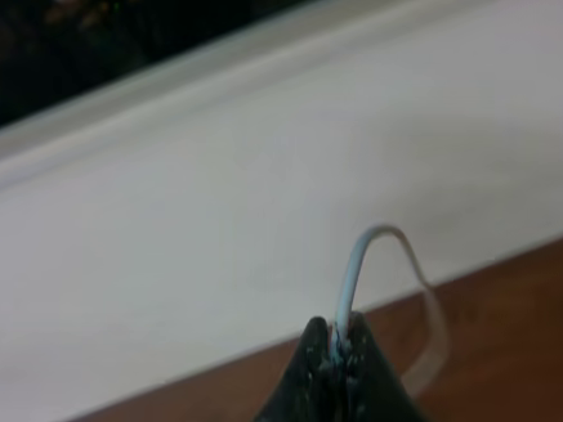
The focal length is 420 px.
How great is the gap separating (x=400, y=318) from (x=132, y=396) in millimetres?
385

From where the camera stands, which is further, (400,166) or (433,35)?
(400,166)

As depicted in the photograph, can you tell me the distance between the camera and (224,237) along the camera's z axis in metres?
0.448

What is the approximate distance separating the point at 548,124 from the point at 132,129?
401 millimetres

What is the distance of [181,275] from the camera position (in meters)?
0.475

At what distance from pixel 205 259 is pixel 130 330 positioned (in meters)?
0.143

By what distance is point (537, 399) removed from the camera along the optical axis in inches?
16.37

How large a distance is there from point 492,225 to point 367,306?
19.4 cm

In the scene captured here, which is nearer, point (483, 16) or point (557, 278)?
point (483, 16)

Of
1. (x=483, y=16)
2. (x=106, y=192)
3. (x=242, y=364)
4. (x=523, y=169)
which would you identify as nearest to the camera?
(x=483, y=16)

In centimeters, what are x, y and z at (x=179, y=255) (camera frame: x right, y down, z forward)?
(-10.5, 4.6, 45.5)

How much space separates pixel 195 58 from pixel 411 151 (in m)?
0.218

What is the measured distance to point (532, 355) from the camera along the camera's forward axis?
1.453 ft

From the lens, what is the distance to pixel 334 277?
1.689 feet

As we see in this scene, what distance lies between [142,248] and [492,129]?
1.228 feet

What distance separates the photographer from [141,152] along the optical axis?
37.2cm

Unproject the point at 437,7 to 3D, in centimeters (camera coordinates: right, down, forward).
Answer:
(12.4, -16.3, 31.6)

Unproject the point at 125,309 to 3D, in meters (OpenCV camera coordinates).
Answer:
(-0.174, 0.111, 0.495)

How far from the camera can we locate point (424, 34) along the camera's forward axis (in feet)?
1.079

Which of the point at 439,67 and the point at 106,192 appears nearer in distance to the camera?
the point at 439,67

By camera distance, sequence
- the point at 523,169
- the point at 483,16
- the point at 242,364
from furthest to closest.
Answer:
1. the point at 242,364
2. the point at 523,169
3. the point at 483,16

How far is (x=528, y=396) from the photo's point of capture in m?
0.420

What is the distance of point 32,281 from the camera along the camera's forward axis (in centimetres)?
44.6
